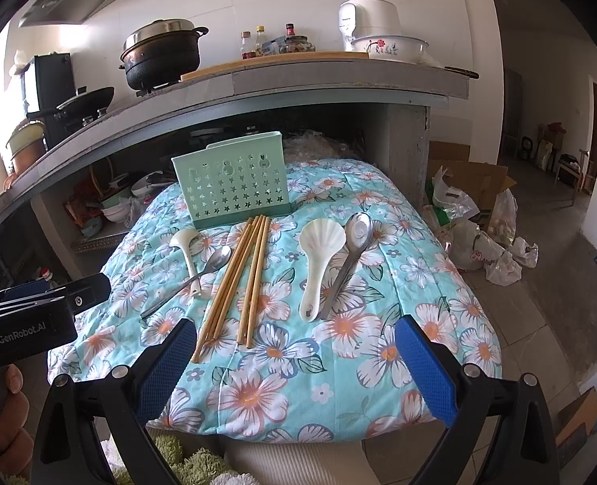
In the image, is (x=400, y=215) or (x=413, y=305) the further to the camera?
(x=400, y=215)

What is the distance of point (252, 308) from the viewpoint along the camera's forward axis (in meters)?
0.26

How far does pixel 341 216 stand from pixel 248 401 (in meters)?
0.30

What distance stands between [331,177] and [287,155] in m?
0.25

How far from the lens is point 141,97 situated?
43.9cm

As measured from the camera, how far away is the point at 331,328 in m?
0.23

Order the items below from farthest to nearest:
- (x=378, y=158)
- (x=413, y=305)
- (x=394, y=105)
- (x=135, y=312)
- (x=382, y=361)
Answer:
(x=378, y=158)
(x=394, y=105)
(x=135, y=312)
(x=413, y=305)
(x=382, y=361)

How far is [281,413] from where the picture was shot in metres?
0.16

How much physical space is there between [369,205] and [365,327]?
0.23 m

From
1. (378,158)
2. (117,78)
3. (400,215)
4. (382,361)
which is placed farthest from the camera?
(117,78)

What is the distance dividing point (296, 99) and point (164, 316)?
0.54 metres

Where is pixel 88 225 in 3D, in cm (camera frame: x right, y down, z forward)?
(-89.1, -8.2, 75.7)

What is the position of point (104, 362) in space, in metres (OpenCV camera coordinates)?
(-0.228, 0.138, 0.194)

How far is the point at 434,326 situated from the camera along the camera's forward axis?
211 mm

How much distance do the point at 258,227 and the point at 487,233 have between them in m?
1.25

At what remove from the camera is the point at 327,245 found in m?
0.34

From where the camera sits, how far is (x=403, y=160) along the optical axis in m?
0.63

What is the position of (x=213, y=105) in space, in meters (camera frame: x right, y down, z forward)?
(-0.206, -0.337, 0.509)

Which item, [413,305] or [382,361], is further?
[413,305]

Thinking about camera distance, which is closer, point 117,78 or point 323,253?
point 323,253

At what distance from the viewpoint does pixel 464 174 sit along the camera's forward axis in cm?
81.3

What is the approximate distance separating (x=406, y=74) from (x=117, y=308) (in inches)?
28.91

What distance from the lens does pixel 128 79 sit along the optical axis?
0.54m
